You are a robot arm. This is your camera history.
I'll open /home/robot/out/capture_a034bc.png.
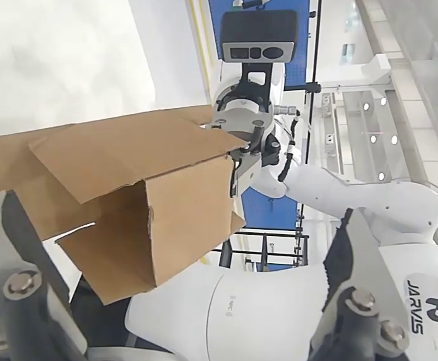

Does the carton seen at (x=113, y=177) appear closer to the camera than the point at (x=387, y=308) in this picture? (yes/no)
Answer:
no
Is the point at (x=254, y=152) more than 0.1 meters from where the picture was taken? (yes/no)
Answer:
yes
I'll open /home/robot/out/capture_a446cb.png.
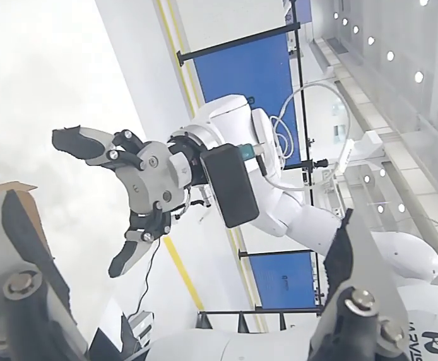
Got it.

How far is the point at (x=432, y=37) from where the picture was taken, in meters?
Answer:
about 5.2 meters
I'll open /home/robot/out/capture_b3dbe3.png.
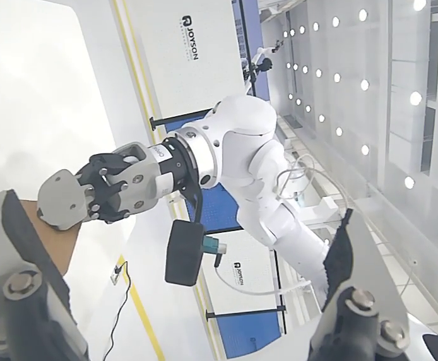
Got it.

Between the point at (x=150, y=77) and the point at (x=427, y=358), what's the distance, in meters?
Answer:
about 3.3 meters
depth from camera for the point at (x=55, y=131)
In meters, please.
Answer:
about 0.6 meters
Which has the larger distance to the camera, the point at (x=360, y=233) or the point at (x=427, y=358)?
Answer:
the point at (x=427, y=358)
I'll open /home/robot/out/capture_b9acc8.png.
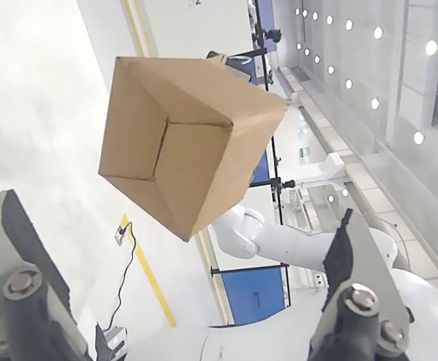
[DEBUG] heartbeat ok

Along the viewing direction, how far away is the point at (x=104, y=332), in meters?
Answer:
about 1.6 meters
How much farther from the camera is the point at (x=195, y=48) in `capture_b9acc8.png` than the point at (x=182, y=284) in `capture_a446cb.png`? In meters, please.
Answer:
0.6 meters
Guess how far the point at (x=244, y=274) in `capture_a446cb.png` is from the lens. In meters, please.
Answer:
about 4.8 meters
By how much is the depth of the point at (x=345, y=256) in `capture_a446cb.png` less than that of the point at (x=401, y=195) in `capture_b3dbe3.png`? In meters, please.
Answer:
5.7 meters
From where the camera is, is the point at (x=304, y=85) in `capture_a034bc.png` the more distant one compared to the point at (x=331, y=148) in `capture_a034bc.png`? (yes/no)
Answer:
no
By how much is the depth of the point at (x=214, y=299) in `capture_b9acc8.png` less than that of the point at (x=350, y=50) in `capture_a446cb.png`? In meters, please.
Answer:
2.6 meters
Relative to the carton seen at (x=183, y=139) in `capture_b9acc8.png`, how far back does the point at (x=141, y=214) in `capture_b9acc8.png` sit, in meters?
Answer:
about 2.2 meters
